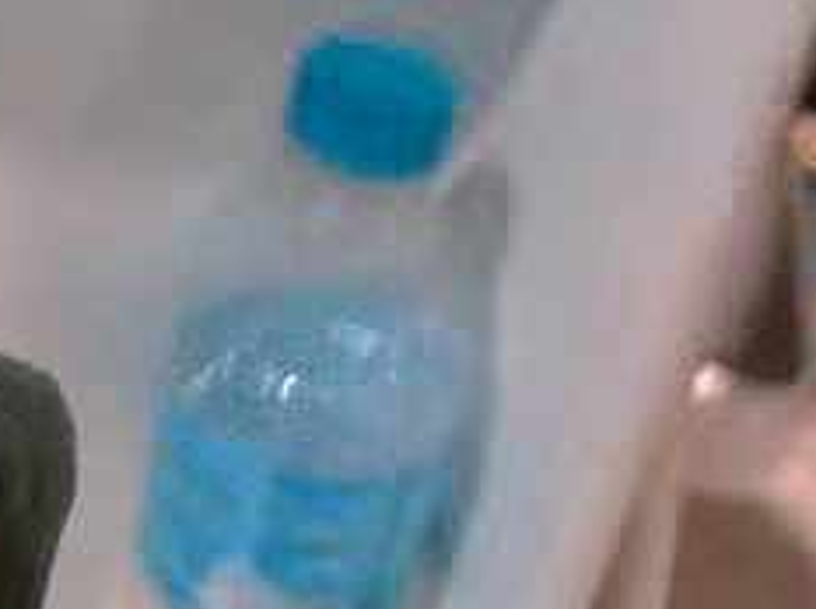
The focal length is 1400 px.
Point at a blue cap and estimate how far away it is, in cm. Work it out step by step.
Position in the image: (376, 103)
Endpoints: (291, 92), (453, 125)
Size in the image = sqrt((453 - 291)**2 + (125 - 92)**2) = 165 px
Physical size ~ 2.6 cm
Depth = focal length * physical size / size in the image = 1400 * 2.6 / 165 = 22.1 cm
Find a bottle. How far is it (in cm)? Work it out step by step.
Position in the image: (320, 411)
Endpoints: (182, 314), (483, 357)
Size in the image = sqrt((483 - 182)**2 + (357 - 314)**2) = 304 px
Physical size ~ 5.4 cm
Depth = focal length * physical size / size in the image = 1400 * 5.4 / 304 = 24.9 cm
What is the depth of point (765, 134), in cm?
20.5
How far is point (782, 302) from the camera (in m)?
0.420
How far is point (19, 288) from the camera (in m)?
0.268
